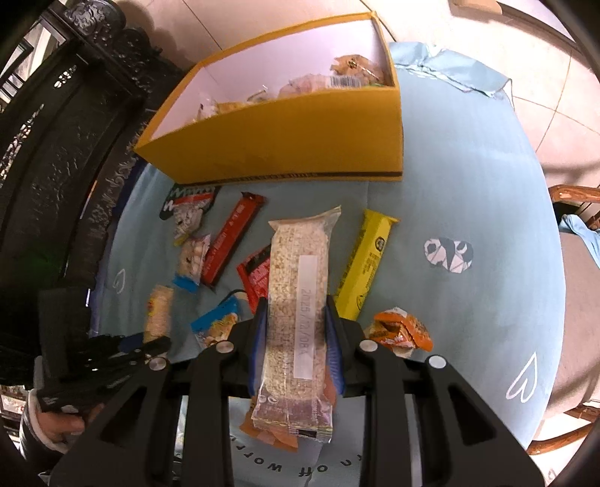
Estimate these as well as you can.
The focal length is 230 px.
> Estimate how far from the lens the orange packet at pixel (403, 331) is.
5.9 inches
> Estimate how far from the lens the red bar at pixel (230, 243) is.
10.1 inches
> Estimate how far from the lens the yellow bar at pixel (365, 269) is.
7.4 inches
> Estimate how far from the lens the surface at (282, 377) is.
3.7 inches
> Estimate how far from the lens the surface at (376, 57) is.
9.8 inches
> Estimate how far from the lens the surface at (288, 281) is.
4.4 inches
